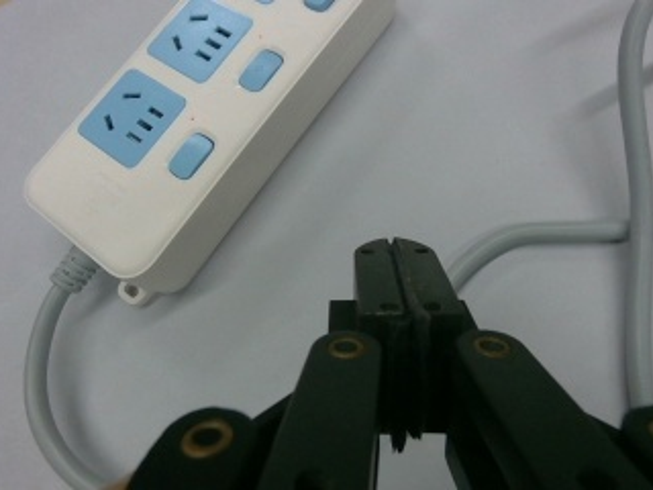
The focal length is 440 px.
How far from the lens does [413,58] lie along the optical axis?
192 mm

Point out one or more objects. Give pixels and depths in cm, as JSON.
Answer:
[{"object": "power strip", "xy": [209, 123], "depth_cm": 16.6}]

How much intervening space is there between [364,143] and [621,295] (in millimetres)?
112

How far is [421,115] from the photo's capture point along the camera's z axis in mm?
183

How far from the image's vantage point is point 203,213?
16.2cm

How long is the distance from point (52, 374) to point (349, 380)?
16.6cm

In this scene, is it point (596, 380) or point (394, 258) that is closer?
point (394, 258)

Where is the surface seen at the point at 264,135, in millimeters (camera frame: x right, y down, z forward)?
(-23, -41, 167)

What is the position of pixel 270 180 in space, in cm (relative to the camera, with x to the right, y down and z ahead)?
(-2.3, -2.7, 18.8)

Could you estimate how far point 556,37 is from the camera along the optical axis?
0.18 m

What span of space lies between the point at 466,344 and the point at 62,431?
17.0cm

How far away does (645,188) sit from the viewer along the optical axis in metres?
0.14

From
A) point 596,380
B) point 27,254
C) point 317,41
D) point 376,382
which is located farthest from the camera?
point 27,254

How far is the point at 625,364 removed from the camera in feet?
0.46

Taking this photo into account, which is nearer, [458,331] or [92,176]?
[458,331]

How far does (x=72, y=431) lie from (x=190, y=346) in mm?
55

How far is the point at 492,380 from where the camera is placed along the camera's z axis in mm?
63

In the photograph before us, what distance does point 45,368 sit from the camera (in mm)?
172
